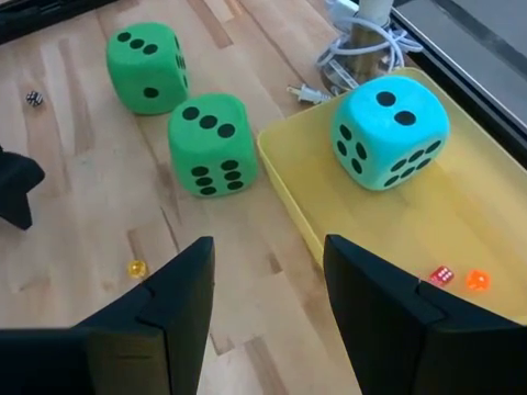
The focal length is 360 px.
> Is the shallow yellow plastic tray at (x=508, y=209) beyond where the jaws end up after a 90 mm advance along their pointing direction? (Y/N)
Y
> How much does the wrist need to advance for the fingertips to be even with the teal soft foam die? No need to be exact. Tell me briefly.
Around 220 mm forward.
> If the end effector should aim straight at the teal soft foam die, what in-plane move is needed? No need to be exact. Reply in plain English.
Needs 117 mm right and 1 mm up to point at the teal soft foam die.
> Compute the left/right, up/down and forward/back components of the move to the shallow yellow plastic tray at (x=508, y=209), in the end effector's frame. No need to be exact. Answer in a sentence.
The hand-frame displacement from the fingertips to the shallow yellow plastic tray at (x=508, y=209) is 238 mm right, 71 mm down and 212 mm forward.
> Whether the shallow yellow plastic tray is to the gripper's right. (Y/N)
Y
